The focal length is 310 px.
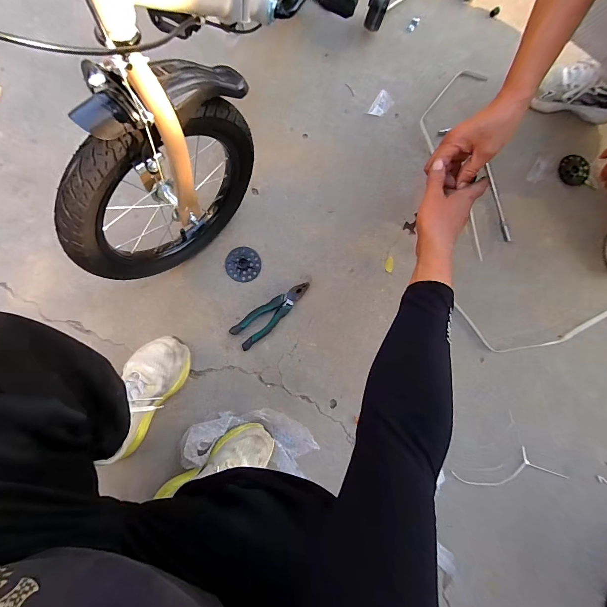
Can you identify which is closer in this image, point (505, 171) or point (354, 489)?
point (354, 489)

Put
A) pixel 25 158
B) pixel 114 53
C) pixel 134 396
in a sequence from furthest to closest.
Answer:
1. pixel 25 158
2. pixel 134 396
3. pixel 114 53

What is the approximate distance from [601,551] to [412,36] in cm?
130.5

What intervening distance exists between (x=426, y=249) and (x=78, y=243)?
44.6cm

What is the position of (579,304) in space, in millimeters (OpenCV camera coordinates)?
(605, 2, 690)

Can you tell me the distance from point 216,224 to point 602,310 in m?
0.828

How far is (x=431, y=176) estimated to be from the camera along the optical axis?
0.417 metres

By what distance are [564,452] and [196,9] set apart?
1.041 meters

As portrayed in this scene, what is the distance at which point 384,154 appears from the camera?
69.5 cm

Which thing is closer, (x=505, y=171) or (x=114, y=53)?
(x=114, y=53)

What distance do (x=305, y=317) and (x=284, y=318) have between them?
0.047 meters

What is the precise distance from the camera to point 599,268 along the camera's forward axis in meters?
0.693

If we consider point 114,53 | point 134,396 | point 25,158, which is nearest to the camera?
point 114,53

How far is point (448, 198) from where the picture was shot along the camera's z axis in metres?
0.400

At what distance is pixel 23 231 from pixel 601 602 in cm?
153.5

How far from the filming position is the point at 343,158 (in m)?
0.690

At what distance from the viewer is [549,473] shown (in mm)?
744

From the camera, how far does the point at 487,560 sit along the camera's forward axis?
0.790m

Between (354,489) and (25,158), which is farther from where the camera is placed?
(25,158)

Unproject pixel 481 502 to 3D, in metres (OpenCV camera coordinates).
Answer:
(0.438, 0.490, 0.783)

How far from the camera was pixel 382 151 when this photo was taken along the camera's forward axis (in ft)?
2.280

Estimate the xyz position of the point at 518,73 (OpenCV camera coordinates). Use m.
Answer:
(0.268, -0.288, 0.384)

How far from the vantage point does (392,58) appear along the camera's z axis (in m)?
0.702
